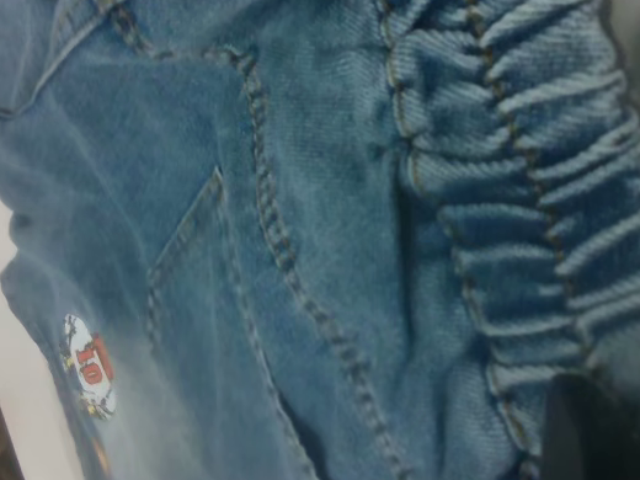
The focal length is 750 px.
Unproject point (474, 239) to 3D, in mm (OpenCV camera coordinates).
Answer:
(30, 0, 143)

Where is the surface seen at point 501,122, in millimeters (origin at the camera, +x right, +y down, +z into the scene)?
(32, -21, 132)

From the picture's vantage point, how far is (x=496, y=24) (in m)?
0.125

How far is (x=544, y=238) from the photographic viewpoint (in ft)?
0.437

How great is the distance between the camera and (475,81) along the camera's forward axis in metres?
0.132

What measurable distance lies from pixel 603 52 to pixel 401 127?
41 mm

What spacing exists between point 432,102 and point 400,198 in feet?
0.070

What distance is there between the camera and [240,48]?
18.2 cm

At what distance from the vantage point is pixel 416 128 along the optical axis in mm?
142

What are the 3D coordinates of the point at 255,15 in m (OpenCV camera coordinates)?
(-0.014, -0.049, 0.164)

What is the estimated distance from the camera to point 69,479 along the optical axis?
0.630 metres

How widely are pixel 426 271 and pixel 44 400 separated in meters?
0.543

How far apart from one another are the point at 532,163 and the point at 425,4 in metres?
0.034

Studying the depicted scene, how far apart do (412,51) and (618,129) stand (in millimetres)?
40

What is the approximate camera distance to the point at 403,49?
0.455 feet

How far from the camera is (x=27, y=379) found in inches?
26.03

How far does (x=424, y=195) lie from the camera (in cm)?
14.6

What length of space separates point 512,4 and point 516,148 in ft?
0.080
